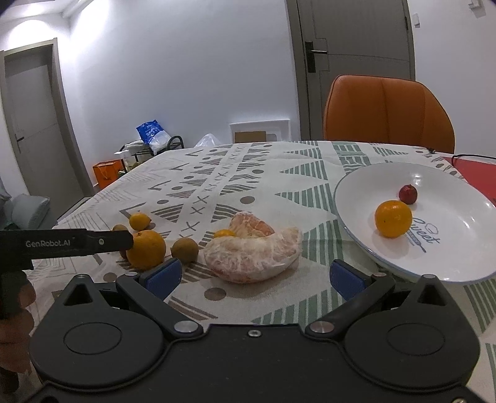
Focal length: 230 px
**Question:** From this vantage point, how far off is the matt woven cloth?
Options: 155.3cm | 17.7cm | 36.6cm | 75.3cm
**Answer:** 36.6cm

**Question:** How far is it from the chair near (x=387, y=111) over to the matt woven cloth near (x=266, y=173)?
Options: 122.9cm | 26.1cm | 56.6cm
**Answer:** 56.6cm

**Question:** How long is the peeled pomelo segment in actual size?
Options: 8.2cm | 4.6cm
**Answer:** 8.2cm

